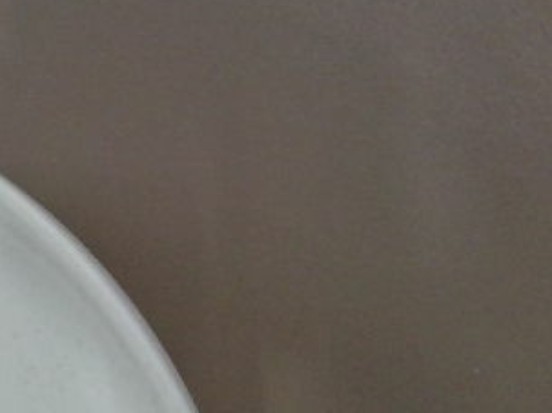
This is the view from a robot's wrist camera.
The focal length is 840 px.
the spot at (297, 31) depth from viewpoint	17 cm.
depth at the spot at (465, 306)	17 cm.
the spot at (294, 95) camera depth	17 cm.
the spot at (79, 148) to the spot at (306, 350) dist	7 cm.
